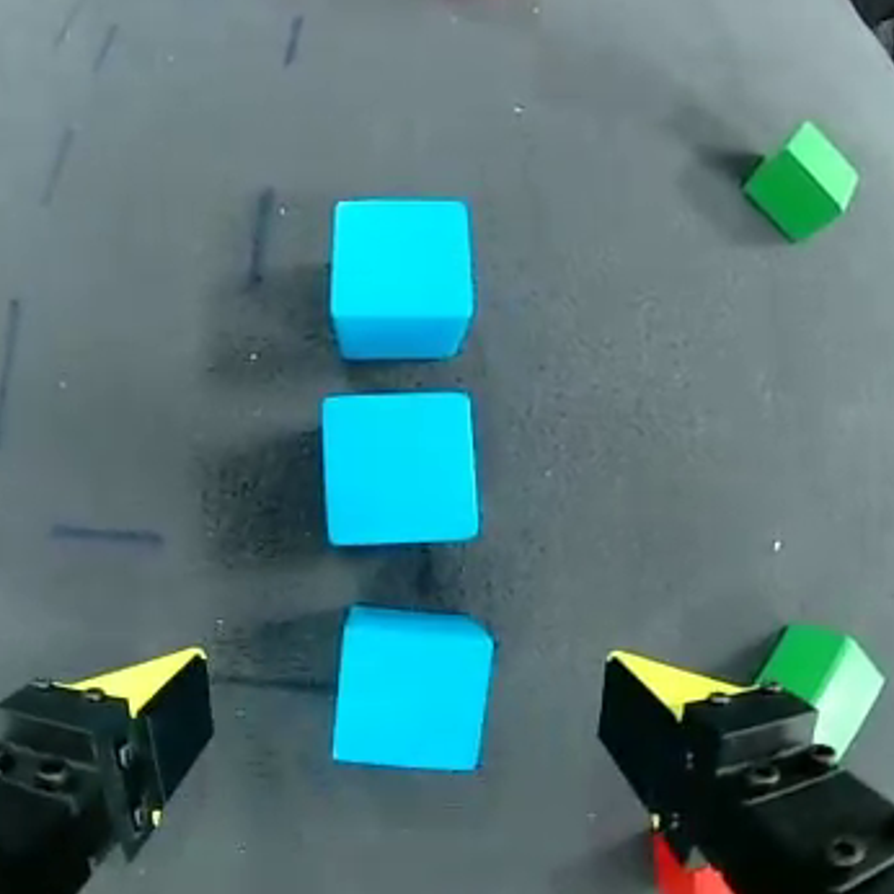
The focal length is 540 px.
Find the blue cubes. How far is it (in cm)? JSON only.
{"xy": [404, 468], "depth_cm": 10.7}
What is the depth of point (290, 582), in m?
0.13
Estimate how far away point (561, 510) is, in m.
0.14
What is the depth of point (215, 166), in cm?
14.5
